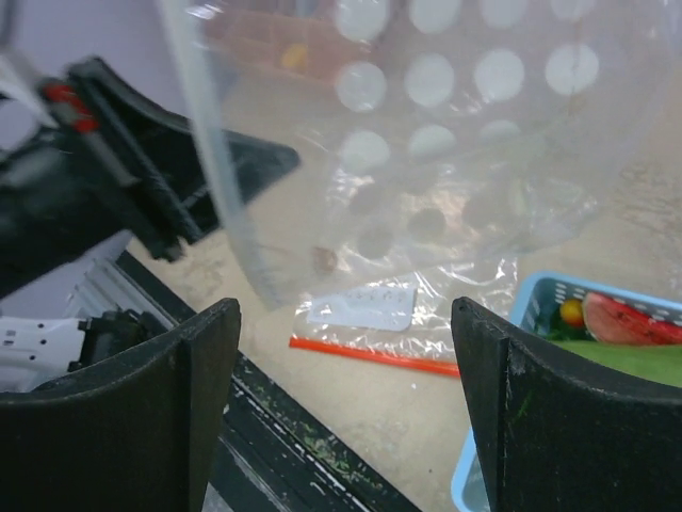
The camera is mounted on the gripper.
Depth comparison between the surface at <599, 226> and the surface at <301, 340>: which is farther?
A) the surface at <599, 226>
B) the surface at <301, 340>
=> B
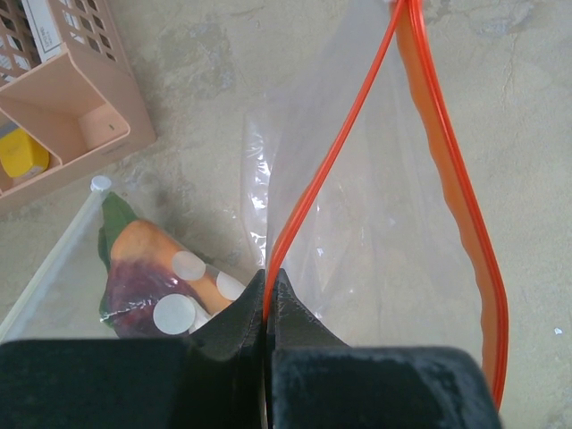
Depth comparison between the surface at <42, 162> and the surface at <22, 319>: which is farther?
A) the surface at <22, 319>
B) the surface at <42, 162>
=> B
